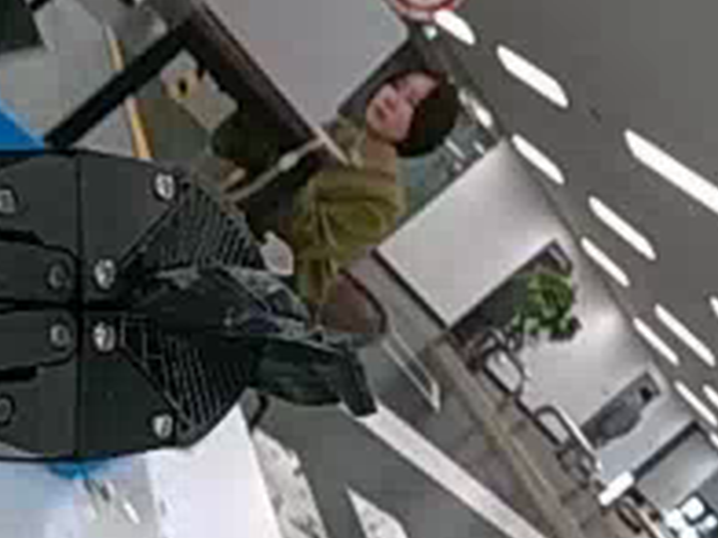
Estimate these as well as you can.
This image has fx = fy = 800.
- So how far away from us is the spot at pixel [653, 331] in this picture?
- 736 cm
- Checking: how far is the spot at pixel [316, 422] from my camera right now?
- 372 cm
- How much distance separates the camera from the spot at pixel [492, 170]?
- 748 cm
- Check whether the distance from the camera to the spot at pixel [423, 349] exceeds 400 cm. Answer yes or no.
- yes
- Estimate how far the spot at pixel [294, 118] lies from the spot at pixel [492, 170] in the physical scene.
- 623 cm
